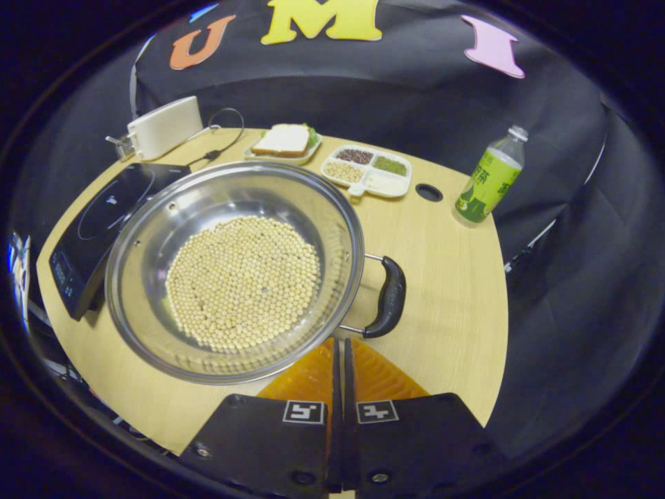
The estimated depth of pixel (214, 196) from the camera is 0.260 meters.
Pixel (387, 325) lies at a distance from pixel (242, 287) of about 0.159 meters.
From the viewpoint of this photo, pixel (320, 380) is 0.091 meters away.
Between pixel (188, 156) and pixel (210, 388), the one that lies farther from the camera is pixel (188, 156).
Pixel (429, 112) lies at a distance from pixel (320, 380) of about 0.685 meters.
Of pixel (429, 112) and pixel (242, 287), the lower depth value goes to pixel (242, 287).
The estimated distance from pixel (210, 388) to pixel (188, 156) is 0.572 meters.
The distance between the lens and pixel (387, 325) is 0.150 meters.
